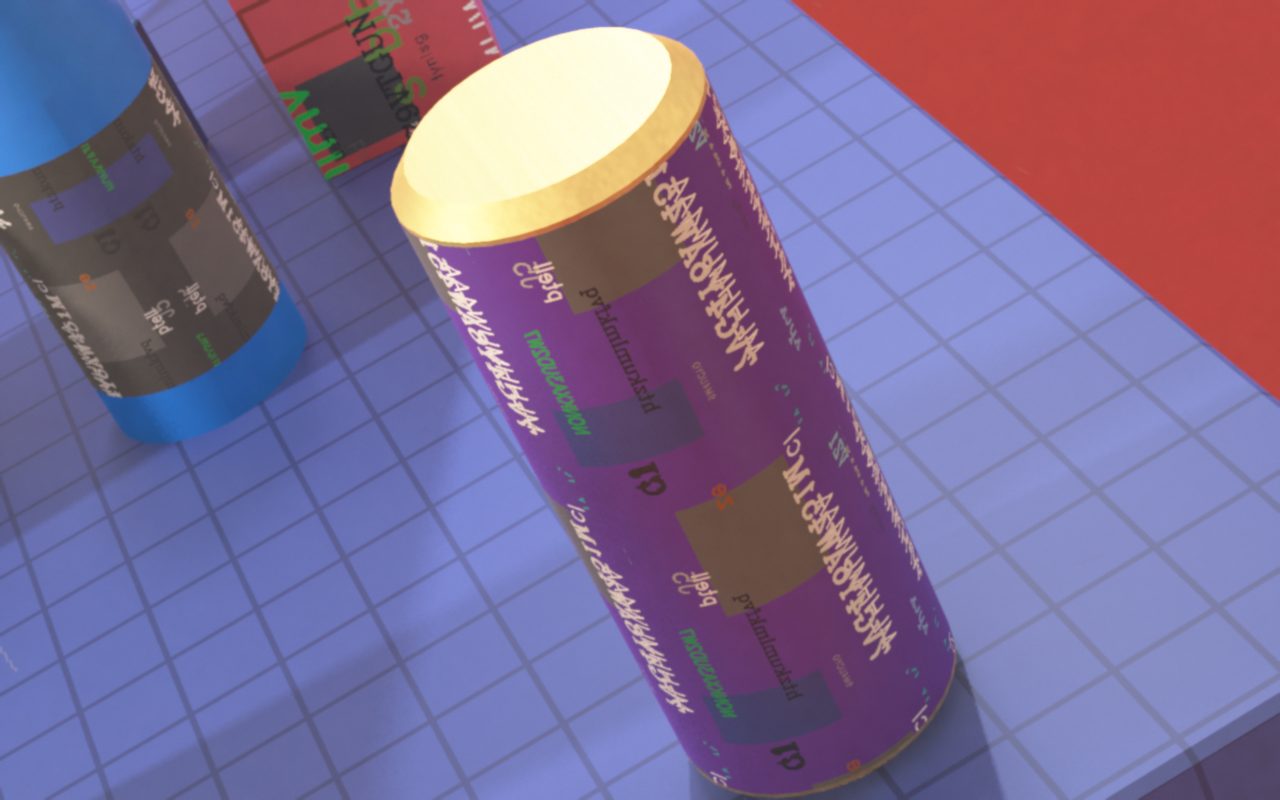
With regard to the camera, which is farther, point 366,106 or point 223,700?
point 366,106

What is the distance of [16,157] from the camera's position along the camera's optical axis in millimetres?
608

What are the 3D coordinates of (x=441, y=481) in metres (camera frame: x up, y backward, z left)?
(-0.018, -0.602, 0.043)

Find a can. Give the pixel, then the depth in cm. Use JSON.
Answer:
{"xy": [679, 406], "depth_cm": 42.9}

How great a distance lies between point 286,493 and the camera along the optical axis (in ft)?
2.040

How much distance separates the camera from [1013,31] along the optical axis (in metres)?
2.175

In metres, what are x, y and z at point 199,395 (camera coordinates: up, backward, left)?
(0.001, -0.648, 0.104)

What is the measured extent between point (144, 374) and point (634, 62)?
0.249 m

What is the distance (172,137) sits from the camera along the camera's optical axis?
62.7 centimetres

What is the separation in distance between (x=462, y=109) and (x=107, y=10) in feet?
0.670

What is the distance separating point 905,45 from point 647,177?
6.042ft

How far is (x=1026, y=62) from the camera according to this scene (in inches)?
83.98

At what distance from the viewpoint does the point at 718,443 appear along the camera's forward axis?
435mm

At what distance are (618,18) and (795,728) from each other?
0.310 metres

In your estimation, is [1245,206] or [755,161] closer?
[755,161]

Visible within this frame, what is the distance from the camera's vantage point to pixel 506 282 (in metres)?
0.416

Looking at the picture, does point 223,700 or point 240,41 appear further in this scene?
point 240,41

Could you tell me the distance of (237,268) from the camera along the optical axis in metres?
0.645
